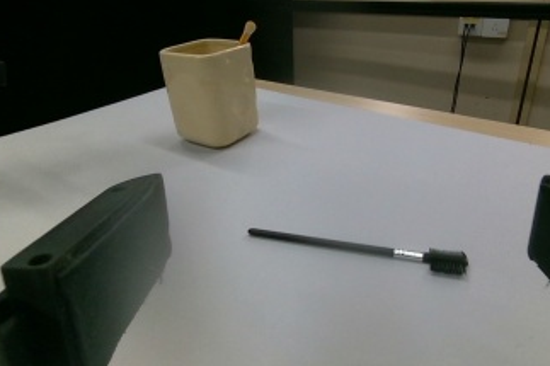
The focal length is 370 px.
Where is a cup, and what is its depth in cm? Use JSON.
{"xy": [208, 72], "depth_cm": 38.7}
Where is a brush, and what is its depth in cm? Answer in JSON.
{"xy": [448, 261], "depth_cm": 25.2}
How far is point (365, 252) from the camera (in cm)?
27.1
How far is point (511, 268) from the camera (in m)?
0.249
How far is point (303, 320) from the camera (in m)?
0.222
